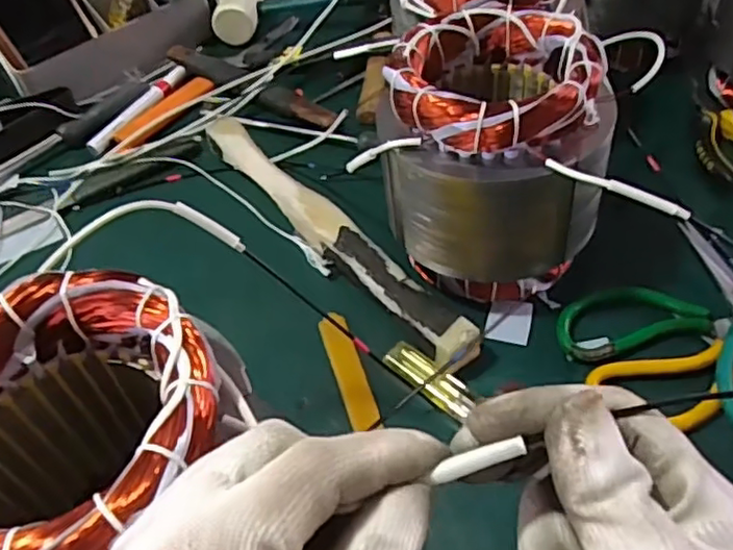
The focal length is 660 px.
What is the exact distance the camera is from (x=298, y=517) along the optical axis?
177mm

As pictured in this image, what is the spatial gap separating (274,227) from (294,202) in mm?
28

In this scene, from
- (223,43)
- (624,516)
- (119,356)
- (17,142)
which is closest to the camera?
(624,516)

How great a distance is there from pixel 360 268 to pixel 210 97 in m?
0.304

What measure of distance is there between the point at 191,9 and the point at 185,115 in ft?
0.461

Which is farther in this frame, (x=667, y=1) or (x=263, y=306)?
(x=667, y=1)

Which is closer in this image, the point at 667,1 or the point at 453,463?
the point at 453,463

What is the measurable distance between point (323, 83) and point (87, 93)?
250mm

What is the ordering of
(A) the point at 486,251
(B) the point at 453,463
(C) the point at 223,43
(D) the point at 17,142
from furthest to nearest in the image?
(C) the point at 223,43 > (D) the point at 17,142 > (A) the point at 486,251 > (B) the point at 453,463

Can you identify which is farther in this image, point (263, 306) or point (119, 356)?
point (263, 306)

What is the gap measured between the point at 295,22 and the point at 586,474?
687mm

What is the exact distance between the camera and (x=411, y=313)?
44.3cm

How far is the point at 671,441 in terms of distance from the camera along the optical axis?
0.199 metres

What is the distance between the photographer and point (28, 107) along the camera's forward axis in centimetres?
65.1

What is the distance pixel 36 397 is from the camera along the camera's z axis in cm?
30.8

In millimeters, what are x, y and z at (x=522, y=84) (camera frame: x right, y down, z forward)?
(108, -132, 456)

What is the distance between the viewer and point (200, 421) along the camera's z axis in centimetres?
24.7

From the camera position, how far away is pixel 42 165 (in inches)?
24.59

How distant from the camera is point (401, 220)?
1.497 feet

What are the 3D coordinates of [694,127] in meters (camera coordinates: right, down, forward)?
(0.286, -0.128, 0.572)

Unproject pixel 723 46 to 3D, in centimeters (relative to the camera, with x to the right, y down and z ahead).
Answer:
(31.5, -20.2, 58.0)

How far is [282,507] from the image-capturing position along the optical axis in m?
0.176

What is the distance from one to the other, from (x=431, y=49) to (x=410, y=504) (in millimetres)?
325
